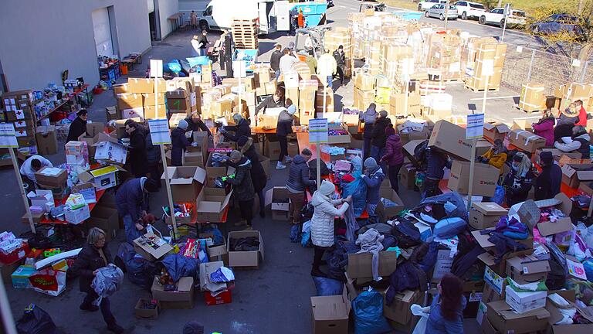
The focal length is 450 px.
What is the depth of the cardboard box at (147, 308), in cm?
600.0
